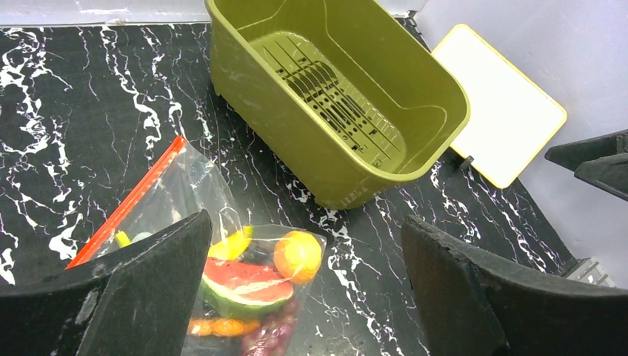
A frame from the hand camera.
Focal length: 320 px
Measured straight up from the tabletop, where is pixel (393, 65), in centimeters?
11.0

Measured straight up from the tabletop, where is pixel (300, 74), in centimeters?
2.3

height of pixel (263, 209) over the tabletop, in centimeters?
0.0

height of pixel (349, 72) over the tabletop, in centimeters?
3.8

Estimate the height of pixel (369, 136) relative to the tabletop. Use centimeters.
2.1

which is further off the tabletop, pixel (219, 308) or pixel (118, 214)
pixel (219, 308)

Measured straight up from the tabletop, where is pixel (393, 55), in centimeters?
12.3

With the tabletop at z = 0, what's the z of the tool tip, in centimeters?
30.7

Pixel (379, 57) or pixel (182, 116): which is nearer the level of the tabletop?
pixel (182, 116)

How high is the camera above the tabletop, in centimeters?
44.1

